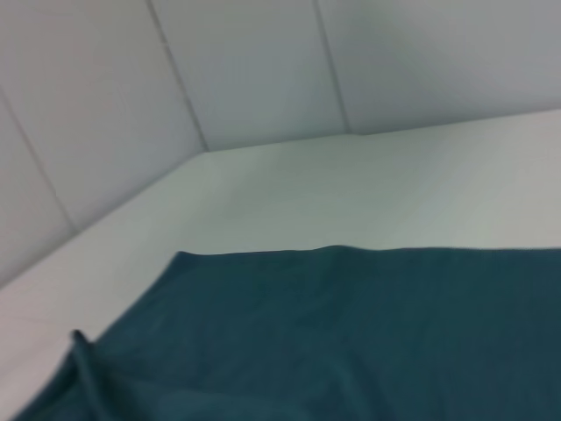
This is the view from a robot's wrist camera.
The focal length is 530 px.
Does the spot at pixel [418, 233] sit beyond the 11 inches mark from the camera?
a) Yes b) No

a

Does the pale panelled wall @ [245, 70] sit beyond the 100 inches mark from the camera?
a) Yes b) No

b

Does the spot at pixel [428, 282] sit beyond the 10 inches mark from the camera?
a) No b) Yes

b

